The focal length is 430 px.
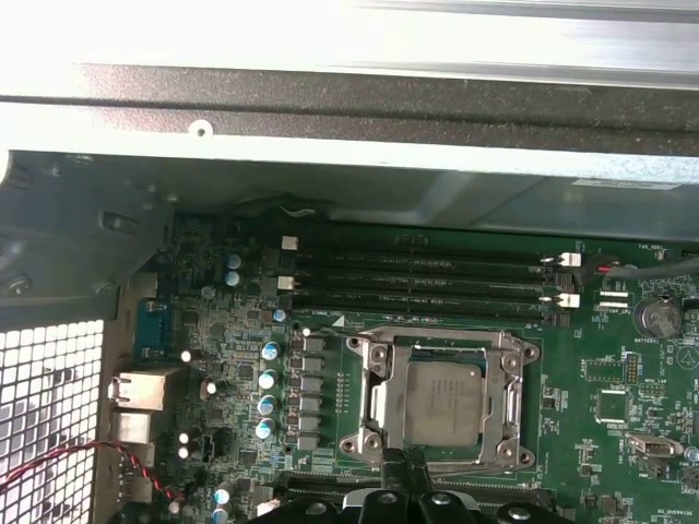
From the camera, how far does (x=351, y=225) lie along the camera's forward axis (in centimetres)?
23.1

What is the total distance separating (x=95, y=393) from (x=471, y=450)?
186 millimetres

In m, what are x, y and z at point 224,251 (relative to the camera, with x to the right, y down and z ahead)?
(-0.069, -0.009, 0.236)

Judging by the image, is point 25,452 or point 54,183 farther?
point 25,452

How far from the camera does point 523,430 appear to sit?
0.228 m

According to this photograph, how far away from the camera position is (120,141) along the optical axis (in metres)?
0.089

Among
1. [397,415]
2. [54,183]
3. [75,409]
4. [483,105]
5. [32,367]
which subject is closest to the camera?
[483,105]

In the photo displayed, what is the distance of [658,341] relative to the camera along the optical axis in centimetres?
22.9

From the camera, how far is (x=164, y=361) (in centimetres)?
23.2

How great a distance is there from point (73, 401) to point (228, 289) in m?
0.087

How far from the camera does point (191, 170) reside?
0.498ft

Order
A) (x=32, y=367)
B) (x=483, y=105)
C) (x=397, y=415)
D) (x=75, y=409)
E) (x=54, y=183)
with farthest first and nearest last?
(x=397, y=415)
(x=75, y=409)
(x=32, y=367)
(x=54, y=183)
(x=483, y=105)

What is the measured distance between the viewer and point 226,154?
88mm

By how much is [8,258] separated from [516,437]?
0.227 meters

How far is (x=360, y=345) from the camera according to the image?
0.231 metres

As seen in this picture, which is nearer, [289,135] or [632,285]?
[289,135]

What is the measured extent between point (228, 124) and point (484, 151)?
0.171 ft

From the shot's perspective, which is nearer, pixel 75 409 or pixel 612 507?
pixel 75 409

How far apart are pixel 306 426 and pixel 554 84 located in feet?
0.635

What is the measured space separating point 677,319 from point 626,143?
18.7 cm

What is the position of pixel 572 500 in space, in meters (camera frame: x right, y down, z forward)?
(0.117, 0.123, 0.225)

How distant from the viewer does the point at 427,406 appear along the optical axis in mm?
221

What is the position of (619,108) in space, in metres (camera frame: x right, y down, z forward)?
(0.053, -0.031, 0.084)
